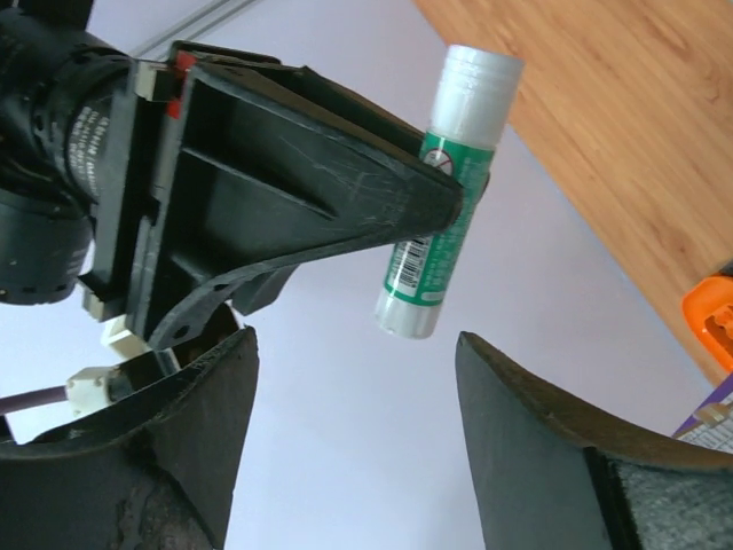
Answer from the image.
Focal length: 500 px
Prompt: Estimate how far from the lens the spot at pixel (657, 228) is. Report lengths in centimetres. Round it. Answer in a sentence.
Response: From the lens, the spot at pixel (657, 228) is about 56 cm away.

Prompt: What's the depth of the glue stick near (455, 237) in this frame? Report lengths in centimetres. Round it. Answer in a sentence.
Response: In camera coordinates, the glue stick near (455, 237) has a depth of 14 cm.

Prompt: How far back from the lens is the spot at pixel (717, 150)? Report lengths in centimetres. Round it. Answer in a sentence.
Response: The spot at pixel (717, 150) has a depth from the camera of 42 cm.

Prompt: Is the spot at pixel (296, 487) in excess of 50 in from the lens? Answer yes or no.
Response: no

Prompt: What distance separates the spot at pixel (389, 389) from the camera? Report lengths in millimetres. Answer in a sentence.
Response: The estimated depth of the spot at pixel (389, 389) from the camera is 716 mm.

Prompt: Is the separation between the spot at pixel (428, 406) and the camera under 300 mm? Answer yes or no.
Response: no

